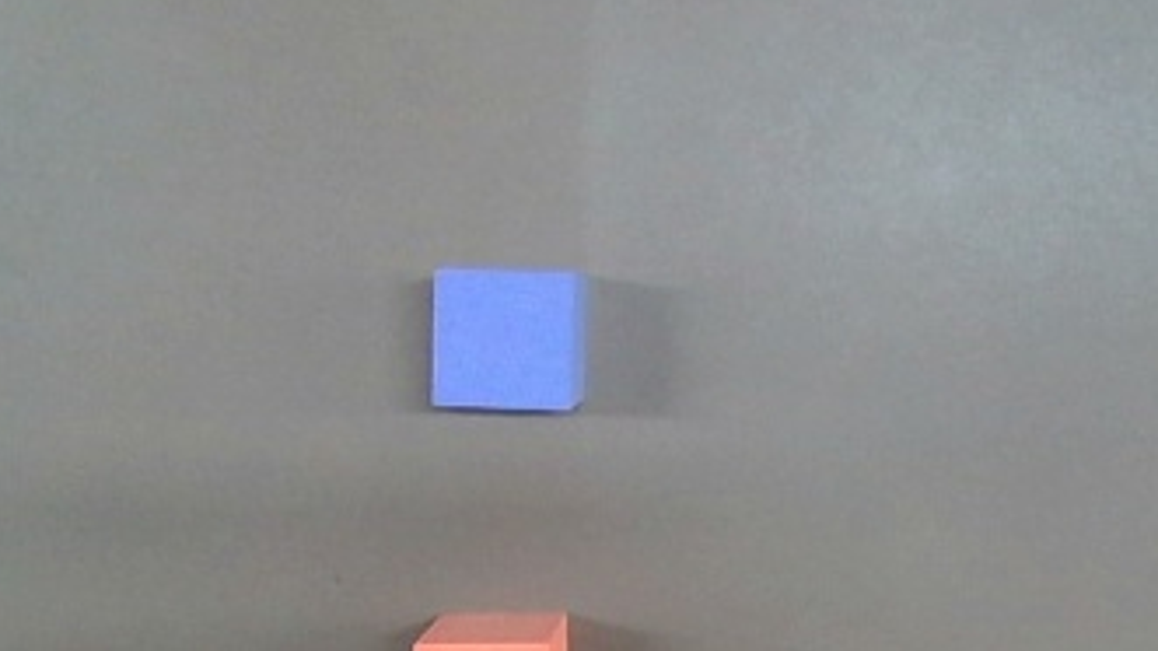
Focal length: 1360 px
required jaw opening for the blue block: 64 millimetres
